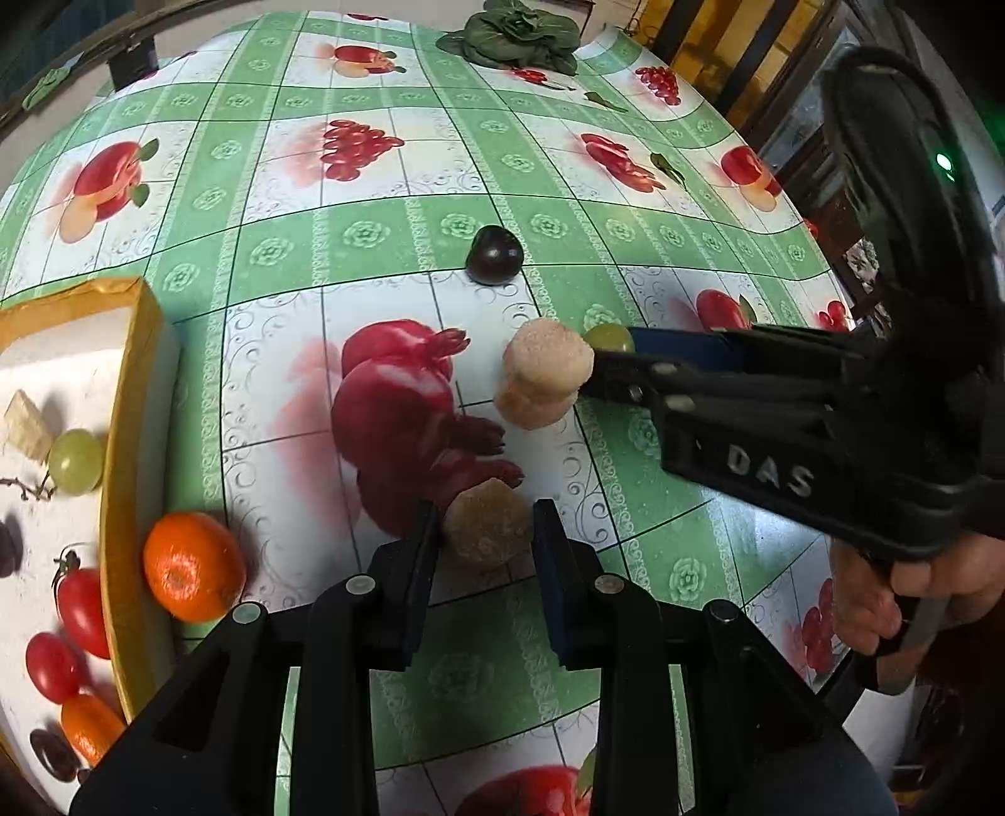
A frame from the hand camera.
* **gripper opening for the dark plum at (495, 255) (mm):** 25
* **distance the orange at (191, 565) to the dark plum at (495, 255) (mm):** 162
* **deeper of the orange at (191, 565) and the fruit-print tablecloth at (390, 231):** fruit-print tablecloth
